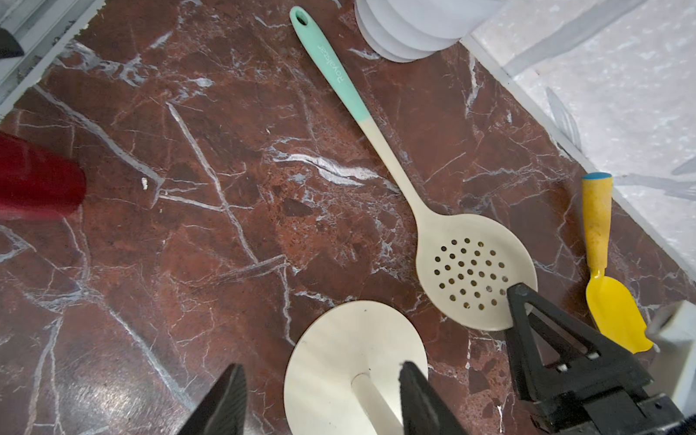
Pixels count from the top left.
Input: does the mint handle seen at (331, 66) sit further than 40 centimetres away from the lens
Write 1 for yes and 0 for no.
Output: 0
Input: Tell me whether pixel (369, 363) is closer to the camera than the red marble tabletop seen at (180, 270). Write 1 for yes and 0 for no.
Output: 0
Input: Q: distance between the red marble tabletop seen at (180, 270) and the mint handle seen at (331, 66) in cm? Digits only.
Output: 20.8
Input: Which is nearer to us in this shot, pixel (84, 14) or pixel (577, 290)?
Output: pixel (84, 14)
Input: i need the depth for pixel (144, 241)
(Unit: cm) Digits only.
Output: 21.7
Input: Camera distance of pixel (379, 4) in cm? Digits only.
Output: 22.5
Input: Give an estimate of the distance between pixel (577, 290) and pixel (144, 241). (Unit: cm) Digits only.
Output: 46.0
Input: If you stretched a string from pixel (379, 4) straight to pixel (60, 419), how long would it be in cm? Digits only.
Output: 37.3
